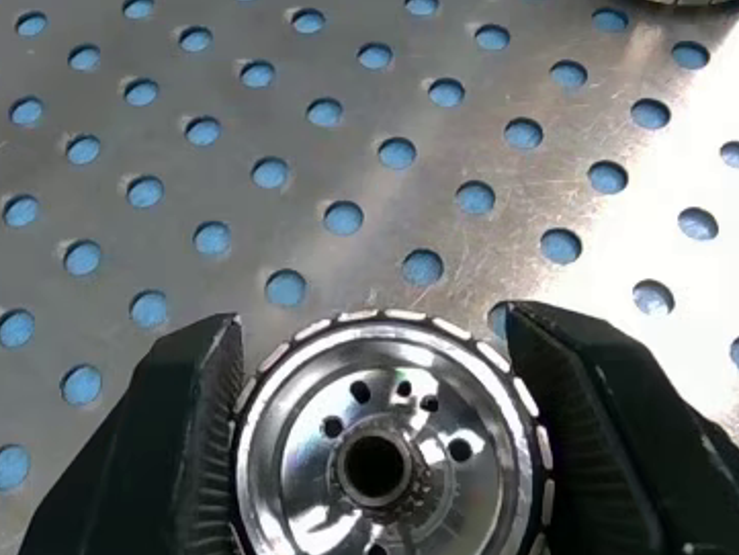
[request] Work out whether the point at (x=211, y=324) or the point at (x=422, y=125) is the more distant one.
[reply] point at (x=422, y=125)
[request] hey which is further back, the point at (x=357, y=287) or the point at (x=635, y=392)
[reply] point at (x=357, y=287)
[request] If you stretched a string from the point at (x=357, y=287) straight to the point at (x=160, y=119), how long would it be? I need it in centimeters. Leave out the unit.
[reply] 4.7
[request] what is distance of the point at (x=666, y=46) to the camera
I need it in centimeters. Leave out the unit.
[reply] 14.7
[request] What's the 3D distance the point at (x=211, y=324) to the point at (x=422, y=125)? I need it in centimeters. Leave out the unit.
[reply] 5.3
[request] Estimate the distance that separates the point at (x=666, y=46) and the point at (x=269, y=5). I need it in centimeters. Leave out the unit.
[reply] 7.3
